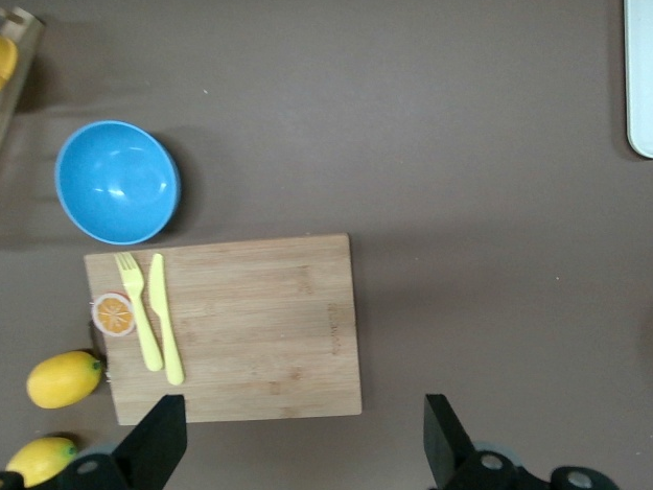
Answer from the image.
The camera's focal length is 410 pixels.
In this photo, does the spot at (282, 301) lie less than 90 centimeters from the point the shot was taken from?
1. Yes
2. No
1
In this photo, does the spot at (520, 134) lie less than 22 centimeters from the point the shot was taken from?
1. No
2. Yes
1
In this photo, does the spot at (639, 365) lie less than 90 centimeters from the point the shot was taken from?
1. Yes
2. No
1
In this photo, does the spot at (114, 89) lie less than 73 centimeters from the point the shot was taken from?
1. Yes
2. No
1
